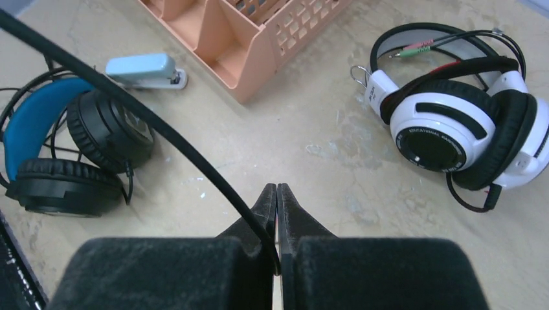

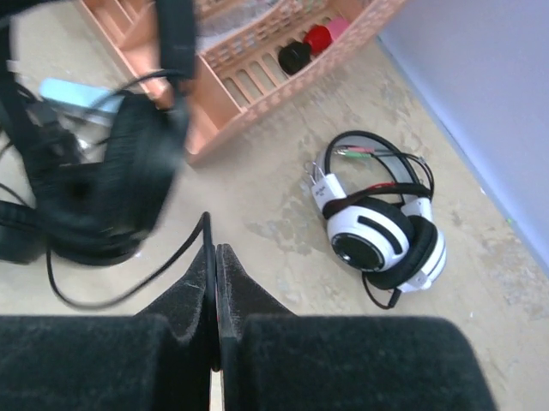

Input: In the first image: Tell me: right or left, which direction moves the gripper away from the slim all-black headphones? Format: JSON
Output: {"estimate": "right"}
